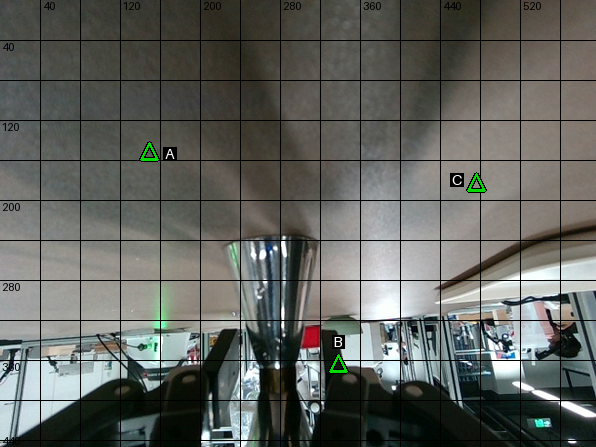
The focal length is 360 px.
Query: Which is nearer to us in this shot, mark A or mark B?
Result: Mark A.
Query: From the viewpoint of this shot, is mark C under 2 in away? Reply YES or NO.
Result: NO.
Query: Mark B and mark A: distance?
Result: 3.9 in.
